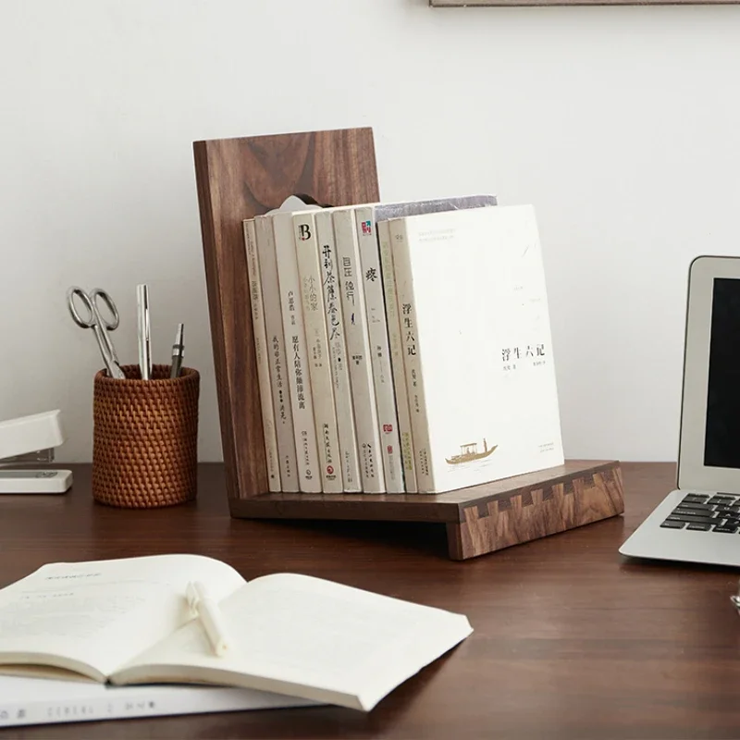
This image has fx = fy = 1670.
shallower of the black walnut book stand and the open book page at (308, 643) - The open book page.
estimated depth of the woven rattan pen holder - 133 centimetres.
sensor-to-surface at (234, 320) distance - 130 centimetres.
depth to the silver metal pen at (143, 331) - 136 centimetres.
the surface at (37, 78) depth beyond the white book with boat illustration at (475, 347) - 20 centimetres.
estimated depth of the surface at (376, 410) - 126 centimetres.
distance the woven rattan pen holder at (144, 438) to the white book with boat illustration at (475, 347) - 28 centimetres.
